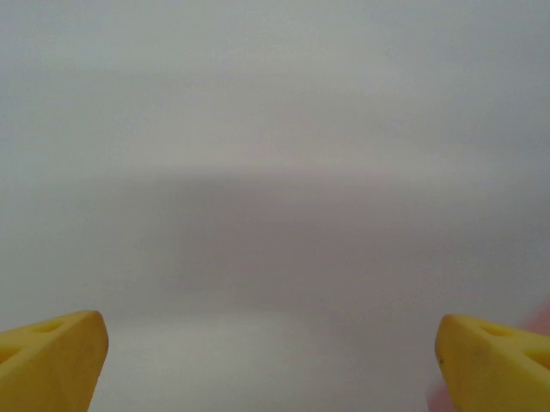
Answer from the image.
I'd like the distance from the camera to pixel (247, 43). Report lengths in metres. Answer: Around 0.316 metres.
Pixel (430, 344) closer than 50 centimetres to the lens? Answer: Yep.
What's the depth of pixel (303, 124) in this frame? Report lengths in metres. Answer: Around 0.287 metres.
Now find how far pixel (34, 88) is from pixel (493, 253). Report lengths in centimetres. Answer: Around 38.5 centimetres.
